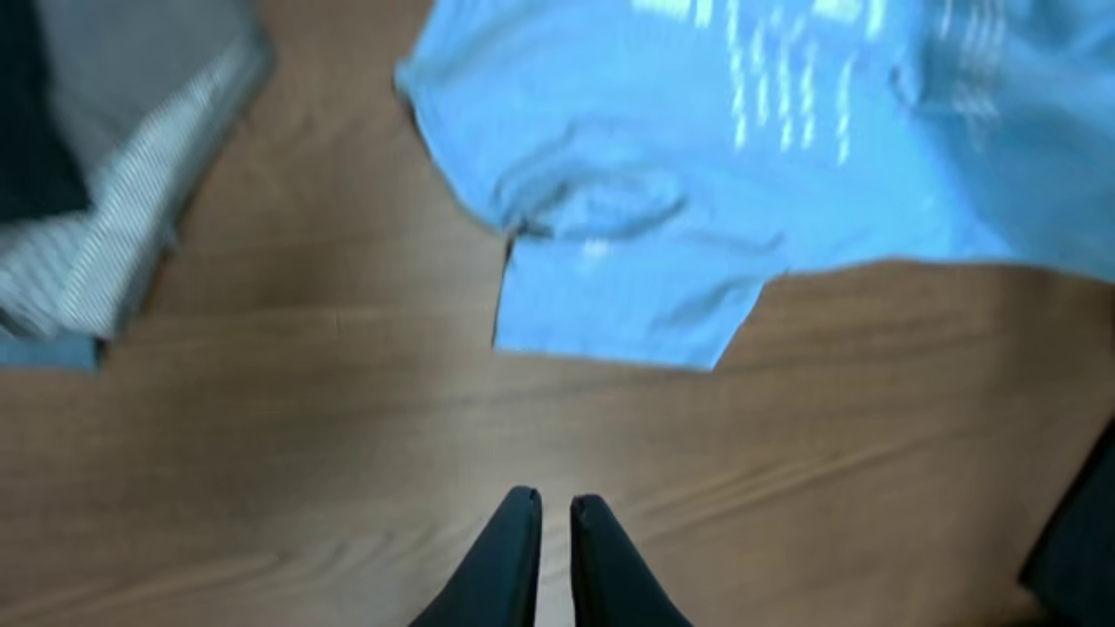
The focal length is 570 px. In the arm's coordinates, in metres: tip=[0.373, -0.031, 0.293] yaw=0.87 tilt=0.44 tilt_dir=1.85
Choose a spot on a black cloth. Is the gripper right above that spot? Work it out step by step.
Black cloth: at (40, 175)
Where the gripper would land: (446, 323)
Error right in the picture ≈ -0.179 m
Error up in the picture ≈ 0.079 m
Picture right, in the arm's axes = (cos(yaw), sin(yaw)) = (cos(0.87), sin(0.87)) = (0.645, 0.764)
Picture up, in the arm's axes = (-sin(yaw), cos(yaw)) = (-0.764, 0.645)
Move = error right * picture right + error up * picture up = -0.179 * (0.645, 0.764) + 0.079 * (-0.764, 0.645) = (-0.176, -0.086) m
Target = tip + move = (0.373, -0.031) + (-0.176, -0.086) = (0.197, -0.117) m
Length of the move = sqrt((-0.176)^2 + (-0.086)^2) = 0.196 m
Lined up (within 0.02 m)? 0.196 >= 0.02, so no
